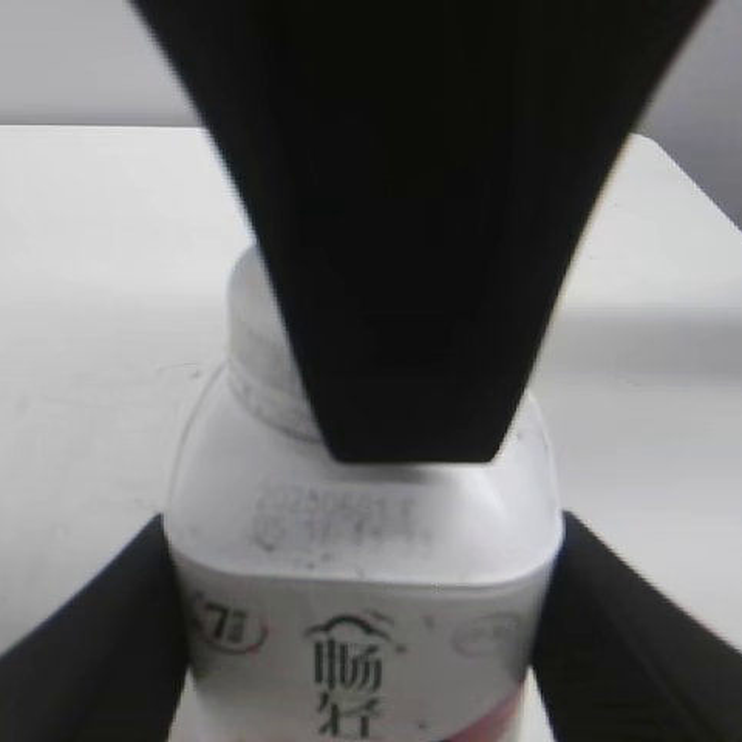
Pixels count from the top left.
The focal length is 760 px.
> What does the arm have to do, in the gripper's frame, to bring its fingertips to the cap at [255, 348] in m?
0.014 meters to the left, then 0.041 meters up, then 0.009 meters back
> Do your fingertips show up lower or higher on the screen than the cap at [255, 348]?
lower
